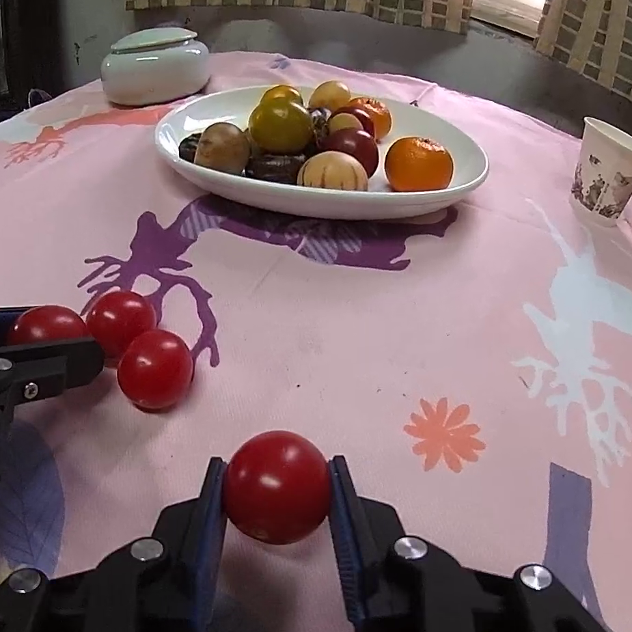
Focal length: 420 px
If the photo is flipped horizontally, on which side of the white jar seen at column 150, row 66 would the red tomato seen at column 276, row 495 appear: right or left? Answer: Left
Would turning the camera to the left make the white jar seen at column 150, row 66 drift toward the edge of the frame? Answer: No
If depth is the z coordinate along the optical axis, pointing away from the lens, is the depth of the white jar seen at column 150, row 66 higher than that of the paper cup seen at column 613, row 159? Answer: Yes
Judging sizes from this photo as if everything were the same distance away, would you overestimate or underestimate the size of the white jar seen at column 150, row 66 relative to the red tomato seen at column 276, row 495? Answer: Underestimate
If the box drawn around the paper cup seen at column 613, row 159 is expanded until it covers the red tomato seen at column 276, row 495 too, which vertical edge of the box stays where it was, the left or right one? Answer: Right
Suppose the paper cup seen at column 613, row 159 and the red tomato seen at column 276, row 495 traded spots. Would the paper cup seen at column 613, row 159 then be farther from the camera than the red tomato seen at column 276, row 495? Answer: No
